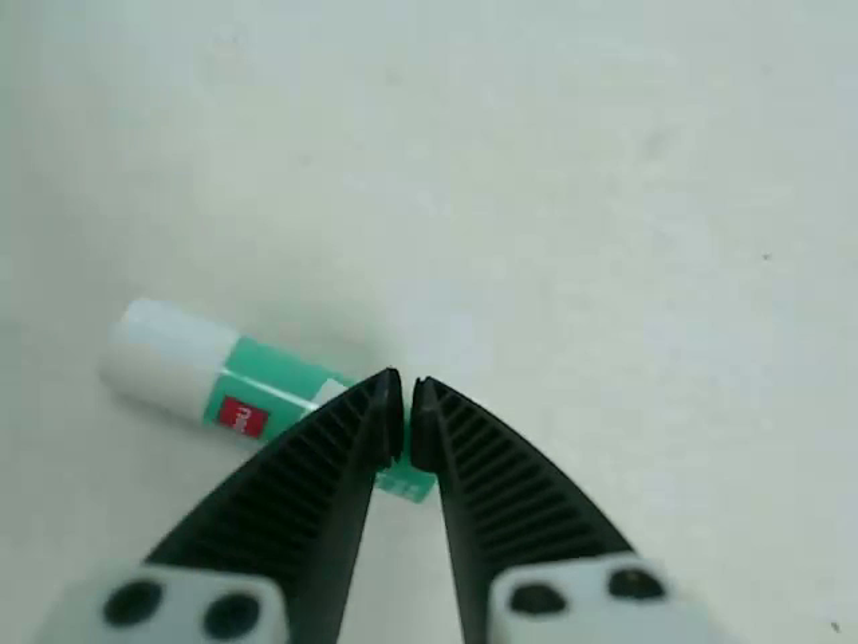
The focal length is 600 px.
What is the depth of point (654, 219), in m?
0.159
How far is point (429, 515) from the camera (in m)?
0.158
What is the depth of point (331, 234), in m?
0.151
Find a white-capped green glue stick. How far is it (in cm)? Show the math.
Position in the image: (177, 361)
Edge pixels: (206, 422), (241, 335)
Size in pixels = √((241 − 206)² + (422 − 335)²) = 94 px
Actual size ≈ 2.1 cm
Depth = focal length × actual size / size in pixels = 600 × 2.1 / 94 = 13.4 cm
